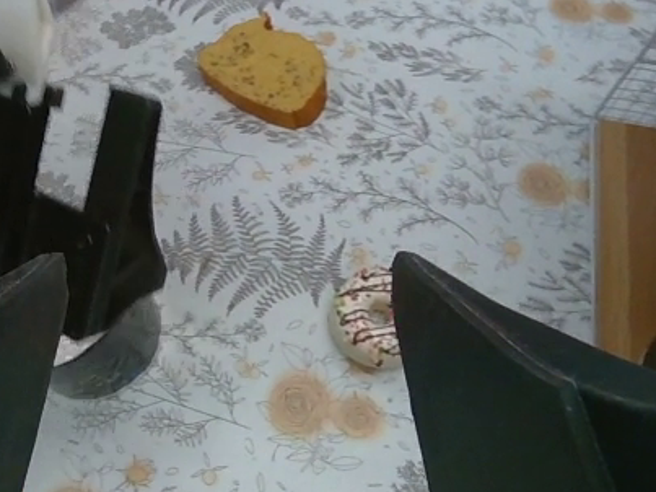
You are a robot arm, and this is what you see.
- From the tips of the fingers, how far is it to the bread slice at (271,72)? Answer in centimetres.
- 43.0 centimetres
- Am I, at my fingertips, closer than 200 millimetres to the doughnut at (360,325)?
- No
